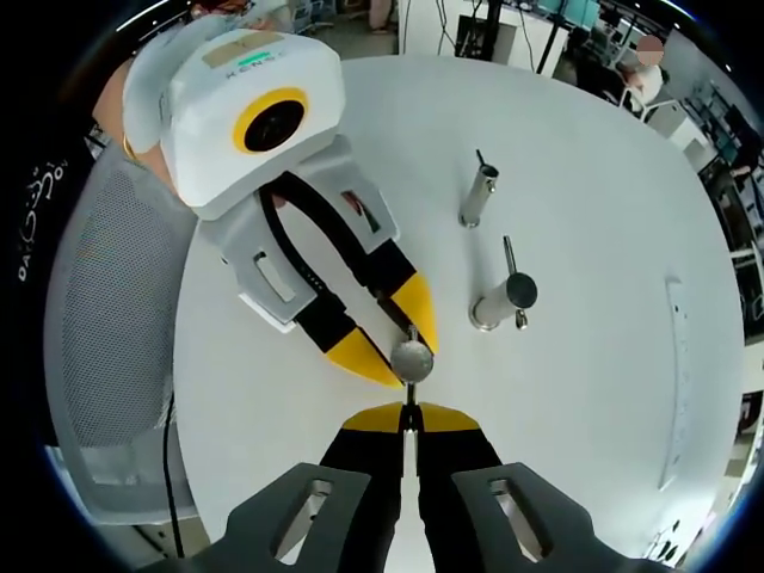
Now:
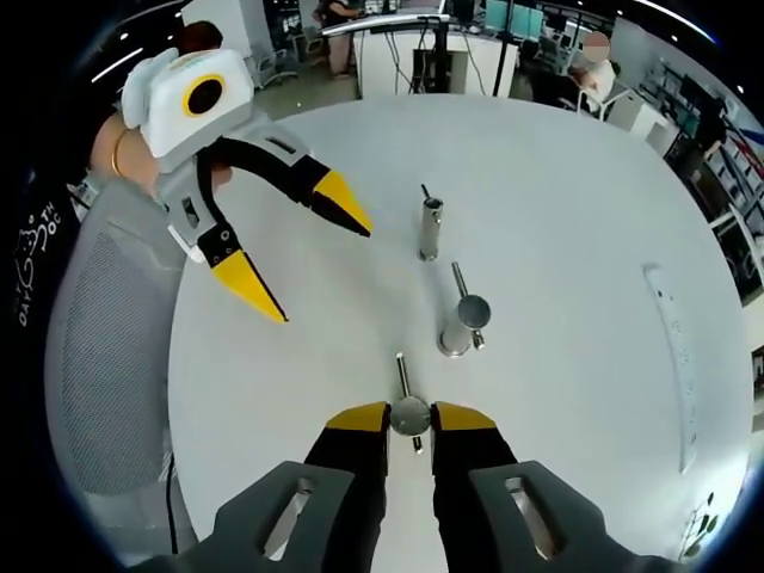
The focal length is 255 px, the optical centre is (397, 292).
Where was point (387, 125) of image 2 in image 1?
[436, 85]
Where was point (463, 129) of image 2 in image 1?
[513, 103]
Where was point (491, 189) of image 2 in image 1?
[537, 168]
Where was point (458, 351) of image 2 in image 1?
[488, 326]
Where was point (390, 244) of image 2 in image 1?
[431, 205]
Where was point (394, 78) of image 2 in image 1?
[439, 40]
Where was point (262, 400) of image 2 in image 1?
[277, 351]
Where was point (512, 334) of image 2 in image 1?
[540, 318]
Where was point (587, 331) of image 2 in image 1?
[607, 329]
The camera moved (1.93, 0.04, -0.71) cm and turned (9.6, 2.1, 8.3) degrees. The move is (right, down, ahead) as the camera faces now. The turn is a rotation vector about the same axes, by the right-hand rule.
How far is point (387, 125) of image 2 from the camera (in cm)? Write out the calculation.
In image 1: (436, 85)
Lens distortion: too large to triangulate
Depth by eye: about 32.1 cm
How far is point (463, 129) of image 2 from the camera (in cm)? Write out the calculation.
In image 1: (513, 103)
Lens distortion: too large to triangulate
Depth by eye: about 31.5 cm
